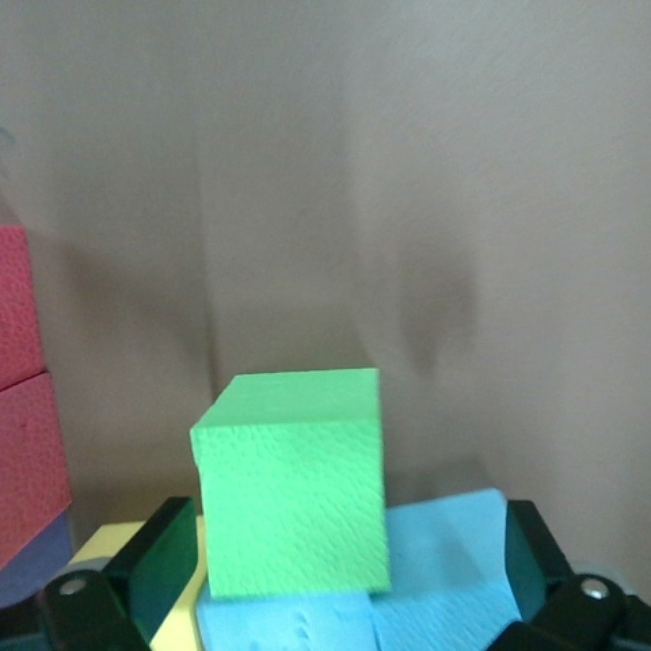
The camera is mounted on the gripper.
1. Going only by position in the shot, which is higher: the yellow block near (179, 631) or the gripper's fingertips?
The gripper's fingertips are higher in the shot.
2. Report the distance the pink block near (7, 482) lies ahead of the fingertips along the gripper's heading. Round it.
About 3cm along the axis.
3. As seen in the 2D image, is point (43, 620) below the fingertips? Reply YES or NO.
YES.
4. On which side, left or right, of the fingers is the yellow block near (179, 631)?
For the yellow block near (179, 631), it's left.
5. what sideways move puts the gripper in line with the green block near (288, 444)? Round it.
It comes to 2cm to the left.
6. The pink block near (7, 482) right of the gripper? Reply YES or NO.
NO
